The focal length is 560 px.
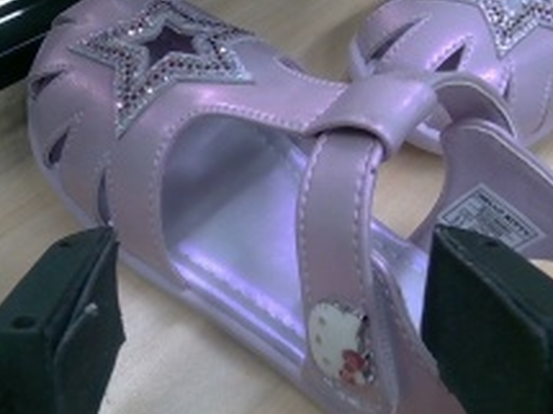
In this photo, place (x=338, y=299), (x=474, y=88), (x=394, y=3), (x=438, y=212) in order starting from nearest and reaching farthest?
1. (x=338, y=299)
2. (x=474, y=88)
3. (x=438, y=212)
4. (x=394, y=3)

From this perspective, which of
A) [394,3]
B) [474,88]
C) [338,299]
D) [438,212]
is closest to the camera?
[338,299]

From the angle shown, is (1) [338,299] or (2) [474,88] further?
(2) [474,88]

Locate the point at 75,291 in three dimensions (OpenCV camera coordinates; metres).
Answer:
(-0.028, 0.012, 0.075)

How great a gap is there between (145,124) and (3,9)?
9.0 cm

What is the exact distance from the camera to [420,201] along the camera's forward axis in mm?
189

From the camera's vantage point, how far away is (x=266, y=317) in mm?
143

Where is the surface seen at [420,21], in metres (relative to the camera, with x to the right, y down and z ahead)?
(0.043, -0.056, 0.177)

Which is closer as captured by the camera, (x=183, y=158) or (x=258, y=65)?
(x=258, y=65)

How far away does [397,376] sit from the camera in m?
0.091

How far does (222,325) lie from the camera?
0.478ft

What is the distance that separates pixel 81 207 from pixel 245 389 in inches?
2.59

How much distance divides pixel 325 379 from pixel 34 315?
2.46 inches

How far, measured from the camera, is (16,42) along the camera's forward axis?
17.5cm

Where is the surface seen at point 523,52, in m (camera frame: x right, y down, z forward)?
(0.072, -0.045, 0.175)

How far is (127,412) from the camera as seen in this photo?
136mm

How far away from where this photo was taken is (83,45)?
14.7cm

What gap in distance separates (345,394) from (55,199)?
0.103m

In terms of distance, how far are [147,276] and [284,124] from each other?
0.060 m

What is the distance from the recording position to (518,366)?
73mm

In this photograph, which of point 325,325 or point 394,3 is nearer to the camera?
point 325,325

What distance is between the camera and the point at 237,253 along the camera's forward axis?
0.151 m

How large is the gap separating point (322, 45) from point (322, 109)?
0.114 meters
